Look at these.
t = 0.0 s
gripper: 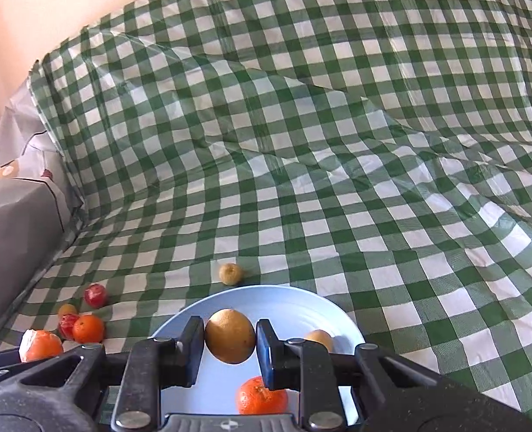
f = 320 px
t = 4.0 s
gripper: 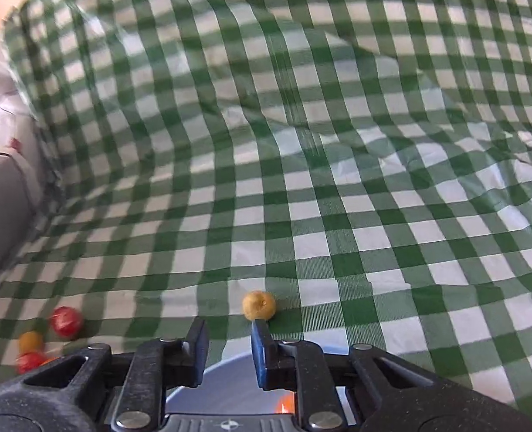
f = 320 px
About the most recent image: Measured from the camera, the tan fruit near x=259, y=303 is 251 mm away.
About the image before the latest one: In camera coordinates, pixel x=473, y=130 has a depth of 543 mm.
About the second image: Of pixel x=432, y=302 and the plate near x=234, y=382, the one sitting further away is pixel x=432, y=302.
